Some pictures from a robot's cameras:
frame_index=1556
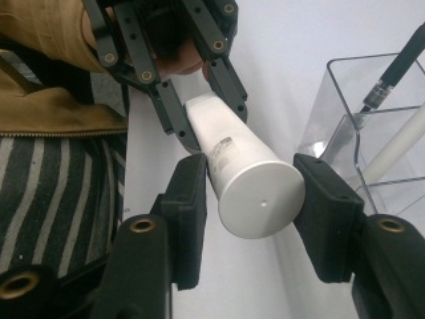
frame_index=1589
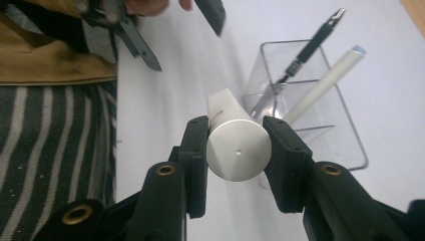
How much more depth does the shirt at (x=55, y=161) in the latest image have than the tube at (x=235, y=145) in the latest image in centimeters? 16.2cm.
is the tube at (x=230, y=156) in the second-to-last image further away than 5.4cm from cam Yes.
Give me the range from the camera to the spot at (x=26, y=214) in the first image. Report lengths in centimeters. 22.9cm.
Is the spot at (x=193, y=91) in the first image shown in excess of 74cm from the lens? No.
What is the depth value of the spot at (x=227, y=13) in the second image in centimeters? 35.9cm.
